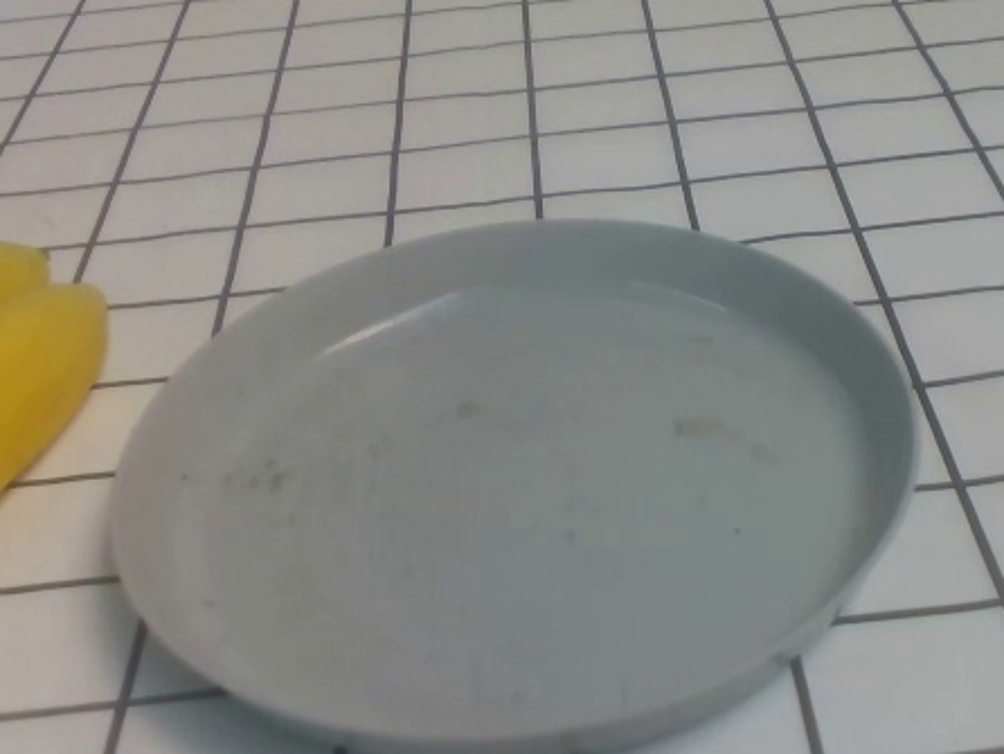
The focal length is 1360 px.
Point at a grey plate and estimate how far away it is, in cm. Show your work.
Position in the image: (509, 482)
Edge pixels: (113, 492), (910, 492)
Size in pixels = 910 - 113 = 797 px
Actual size ≈ 18.5 cm
Distance = focal length · actual size / size in pixels = 1360 · 18.5 / 797 = 31.6 cm
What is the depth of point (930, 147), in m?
0.46
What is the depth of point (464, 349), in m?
0.39
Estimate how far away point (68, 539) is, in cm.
34.3
